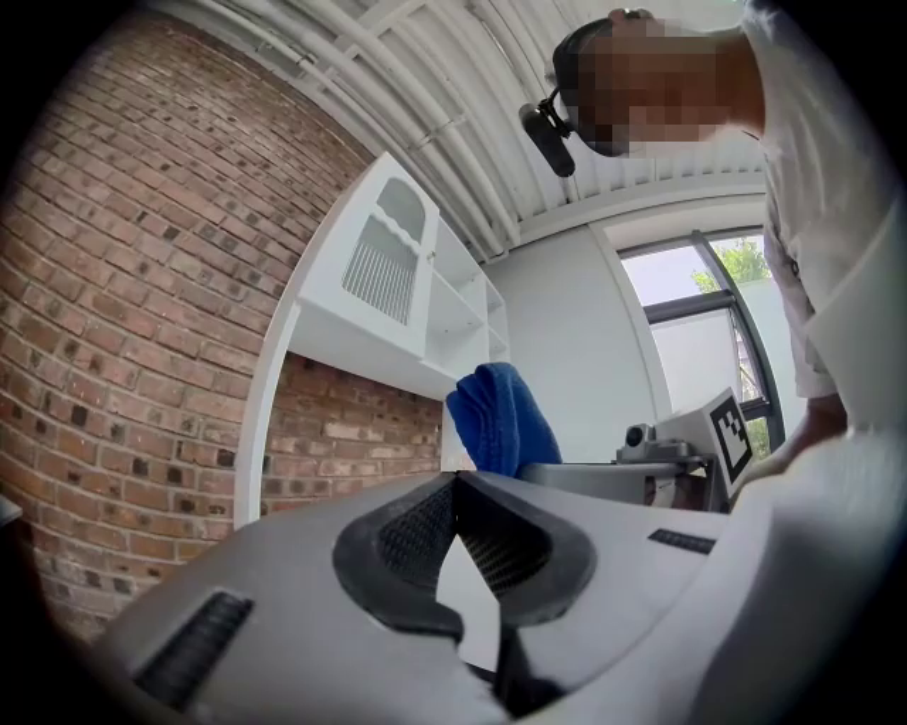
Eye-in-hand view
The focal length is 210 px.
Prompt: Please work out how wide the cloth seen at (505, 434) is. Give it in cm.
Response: 5.0 centimetres

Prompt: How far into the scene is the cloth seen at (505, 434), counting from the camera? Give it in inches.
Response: 4.4 inches

